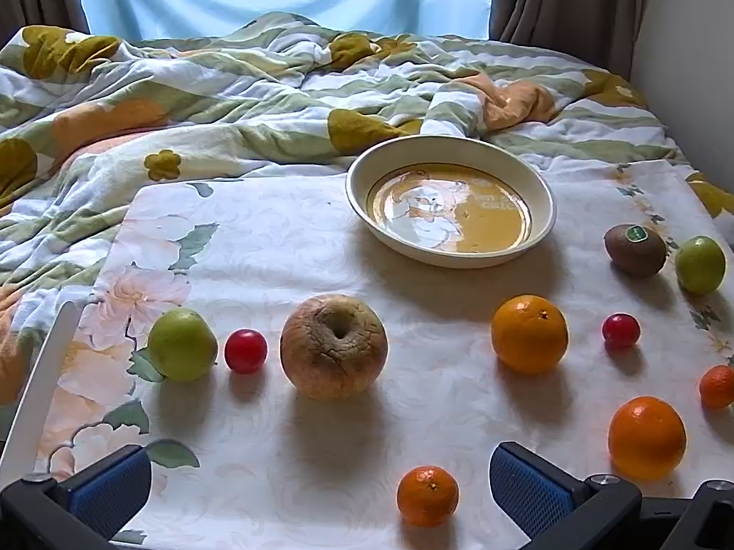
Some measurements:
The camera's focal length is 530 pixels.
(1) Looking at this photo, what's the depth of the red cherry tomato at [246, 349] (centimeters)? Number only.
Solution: 36.7
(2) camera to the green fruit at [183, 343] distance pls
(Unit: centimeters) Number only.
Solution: 34.9
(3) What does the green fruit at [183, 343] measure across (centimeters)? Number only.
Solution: 4.9
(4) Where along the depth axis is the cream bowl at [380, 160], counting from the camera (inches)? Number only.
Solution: 20.2
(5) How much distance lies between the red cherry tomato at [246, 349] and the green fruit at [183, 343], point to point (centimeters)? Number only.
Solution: 4.5
